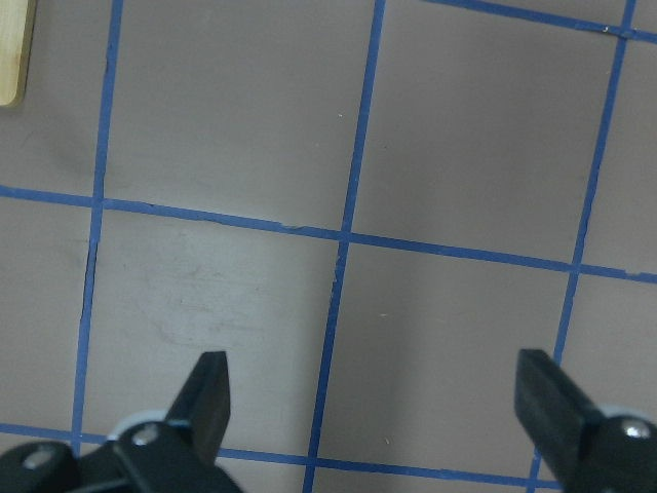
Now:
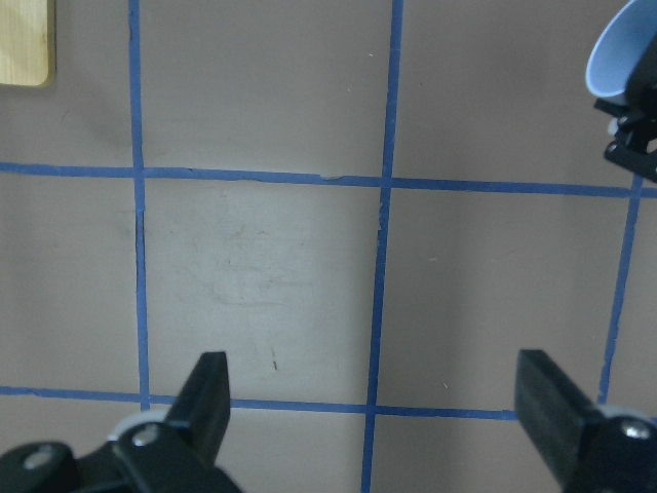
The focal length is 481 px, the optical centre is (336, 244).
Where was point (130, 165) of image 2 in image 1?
[90, 195]
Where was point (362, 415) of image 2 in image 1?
[302, 467]
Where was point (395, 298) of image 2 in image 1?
[345, 350]
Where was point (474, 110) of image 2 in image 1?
[434, 177]
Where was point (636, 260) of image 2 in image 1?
[574, 331]
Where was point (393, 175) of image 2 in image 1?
[352, 230]
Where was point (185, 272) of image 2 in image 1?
[134, 308]
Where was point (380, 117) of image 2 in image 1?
[344, 174]
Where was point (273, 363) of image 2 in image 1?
hidden
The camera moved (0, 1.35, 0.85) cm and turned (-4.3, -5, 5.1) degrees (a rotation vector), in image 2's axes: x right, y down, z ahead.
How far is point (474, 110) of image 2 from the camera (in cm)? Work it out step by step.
Same point in image 1: (434, 177)
Lens distortion: small
Corrected for the turn = (434, 177) rotated by (4.3, 5, -5.1) degrees = (472, 127)
Disparity in y = 127 - 110 = 17 px
Pixels from centre = 127 - 244 = -117 px
Depth = (focal length * move down - pixels from centre * move ahead) / disparity = (481 * 1.35 - (-117) * 0.85) / 17 = (649.35 - (-99.45)) / 17 = 748.8 / 17 = 44.0 cm
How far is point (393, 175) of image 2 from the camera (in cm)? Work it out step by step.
Same point in image 1: (352, 230)
Lens distortion: small
Corrected for the turn = (352, 230) rotated by (4.3, 5, -5.1) degrees = (391, 190)
Disparity in y = 190 - 175 = 15 px
Pixels from centre = 190 - 244 = -54 px
Depth = (focal length * move down - pixels from centre * move ahead) / disparity = (481 * 1.35 - (-54) * 0.85) / 15 = (649.35 - (-45.9)) / 15 = 695.25 / 15 = 46.4 cm
